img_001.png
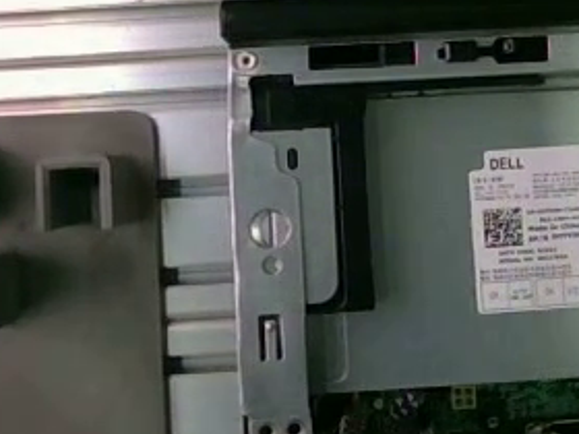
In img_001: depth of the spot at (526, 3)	195 mm
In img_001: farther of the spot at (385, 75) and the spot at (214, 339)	The spot at (214, 339)
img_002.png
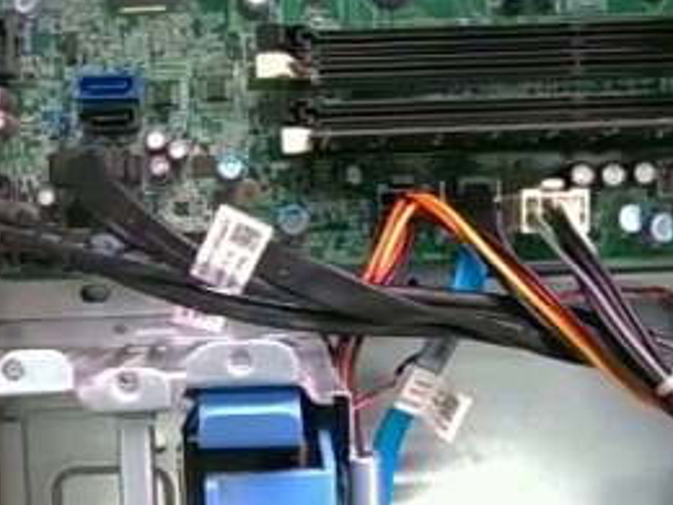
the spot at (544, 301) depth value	254 mm
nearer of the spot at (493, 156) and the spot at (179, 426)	The spot at (179, 426)
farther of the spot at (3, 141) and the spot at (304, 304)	The spot at (3, 141)
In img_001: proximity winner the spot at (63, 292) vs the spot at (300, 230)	The spot at (300, 230)
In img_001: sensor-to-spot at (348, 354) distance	216 mm
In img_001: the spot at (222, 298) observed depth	375 mm
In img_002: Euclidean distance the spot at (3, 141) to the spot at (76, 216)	31 mm
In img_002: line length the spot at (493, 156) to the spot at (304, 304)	90 mm
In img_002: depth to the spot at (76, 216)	290 mm
